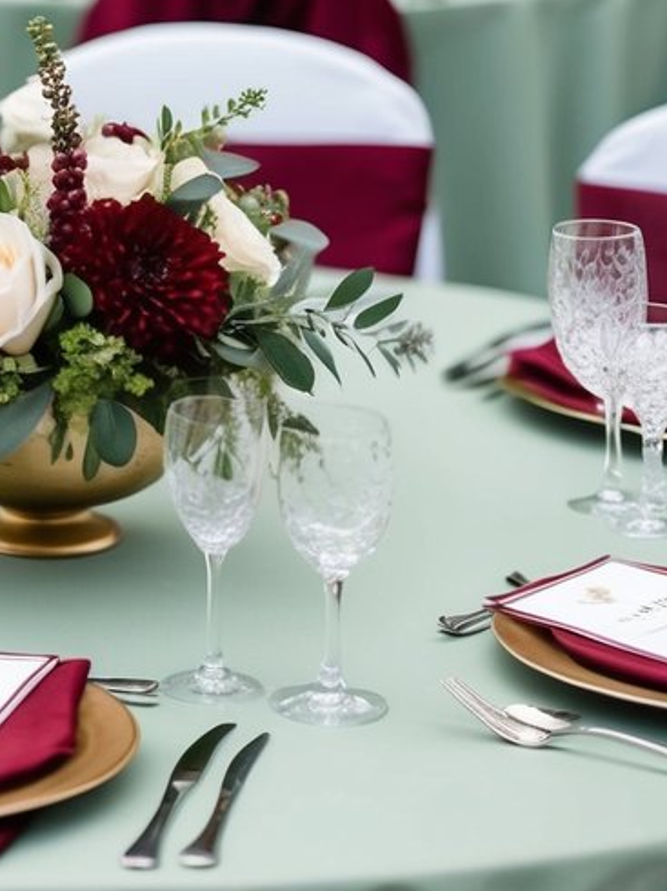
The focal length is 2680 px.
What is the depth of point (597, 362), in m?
1.954
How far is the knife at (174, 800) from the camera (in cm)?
154.7
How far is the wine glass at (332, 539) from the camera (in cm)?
159.2
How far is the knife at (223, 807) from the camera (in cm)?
152.4
